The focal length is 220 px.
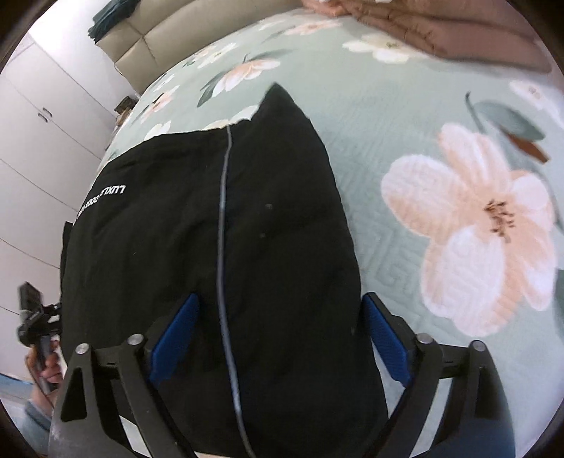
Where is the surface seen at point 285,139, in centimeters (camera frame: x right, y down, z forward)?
(0.5, -8.2, 17.4)

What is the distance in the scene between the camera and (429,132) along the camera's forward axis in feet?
0.563

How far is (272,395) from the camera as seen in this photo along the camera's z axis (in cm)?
9.8

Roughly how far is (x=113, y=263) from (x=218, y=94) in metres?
0.427

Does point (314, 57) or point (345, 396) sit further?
point (314, 57)

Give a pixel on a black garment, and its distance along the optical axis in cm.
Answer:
(246,246), 13.3 cm

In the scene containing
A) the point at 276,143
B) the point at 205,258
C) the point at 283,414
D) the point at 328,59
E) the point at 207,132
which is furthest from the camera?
the point at 328,59

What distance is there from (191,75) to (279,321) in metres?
0.911

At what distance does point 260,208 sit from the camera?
14.3cm

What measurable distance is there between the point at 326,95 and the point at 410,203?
197 mm

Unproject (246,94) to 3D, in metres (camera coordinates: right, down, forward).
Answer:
(-0.063, -0.259, 0.339)

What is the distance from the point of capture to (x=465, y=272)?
120 mm

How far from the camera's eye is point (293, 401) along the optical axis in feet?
0.309

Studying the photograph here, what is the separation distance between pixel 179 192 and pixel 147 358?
0.139 metres

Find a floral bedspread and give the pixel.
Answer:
(440, 141)

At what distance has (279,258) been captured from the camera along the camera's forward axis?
0.428 ft

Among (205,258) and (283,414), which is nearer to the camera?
(283,414)

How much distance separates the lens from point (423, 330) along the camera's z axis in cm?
11.9

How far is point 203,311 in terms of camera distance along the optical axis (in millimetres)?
122
